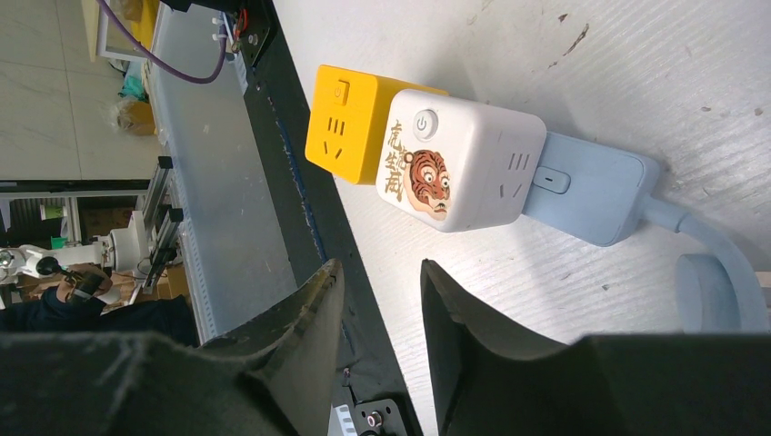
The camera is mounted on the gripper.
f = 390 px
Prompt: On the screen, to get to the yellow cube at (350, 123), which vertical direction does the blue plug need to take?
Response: up

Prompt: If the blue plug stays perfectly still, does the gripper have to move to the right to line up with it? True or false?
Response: true

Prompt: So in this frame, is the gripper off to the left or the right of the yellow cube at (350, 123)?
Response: right

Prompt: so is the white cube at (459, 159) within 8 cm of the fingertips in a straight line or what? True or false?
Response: true

